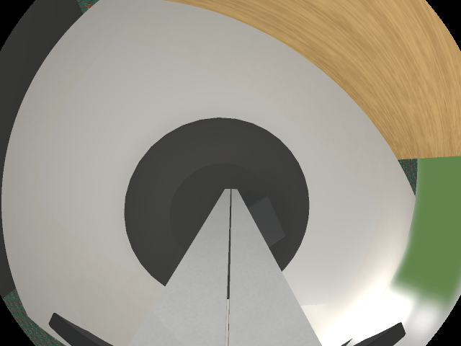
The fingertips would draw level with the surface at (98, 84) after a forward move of 76 mm.
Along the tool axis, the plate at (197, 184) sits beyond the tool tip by 53 mm.
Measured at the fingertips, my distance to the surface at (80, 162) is 176 mm.
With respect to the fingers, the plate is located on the left.
